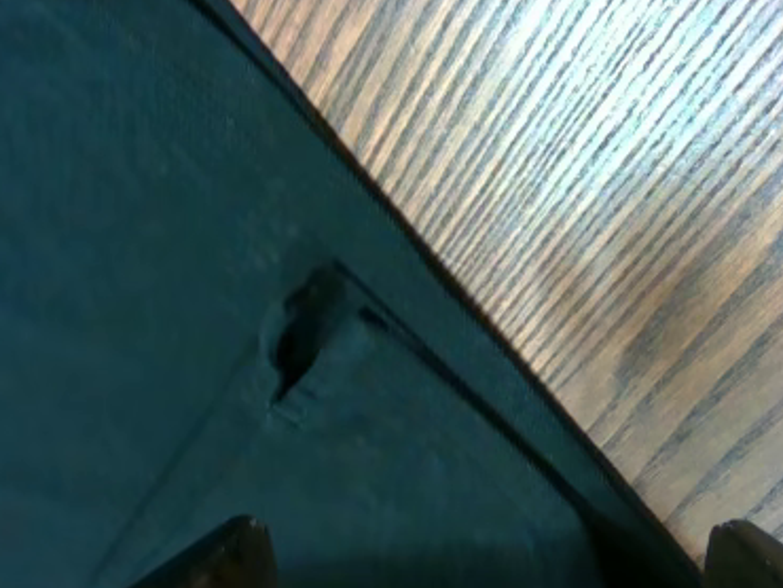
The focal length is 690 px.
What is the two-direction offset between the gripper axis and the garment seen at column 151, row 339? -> 10.8 cm to the left, 3.0 cm down
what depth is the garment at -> ~21.8 cm
